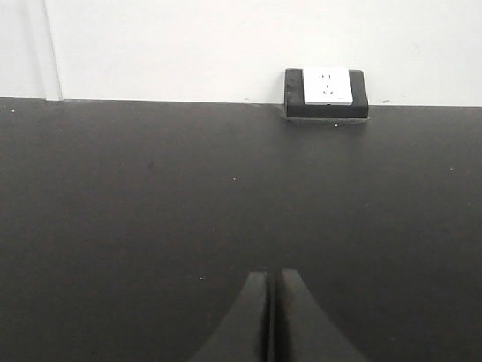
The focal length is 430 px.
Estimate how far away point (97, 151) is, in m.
0.604
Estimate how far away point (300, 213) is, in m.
0.472
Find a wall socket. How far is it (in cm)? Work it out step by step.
Pixel: (327, 83)
Endpoints: (304, 86), (350, 86)
Size in pixels = 350 − 304 = 46 px
Actual size ≈ 8.5 cm
Depth = focal length × actual size ÷ size in pixels = 430 × 8.5 ÷ 46 = 79.5 cm
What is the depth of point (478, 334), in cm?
32.3
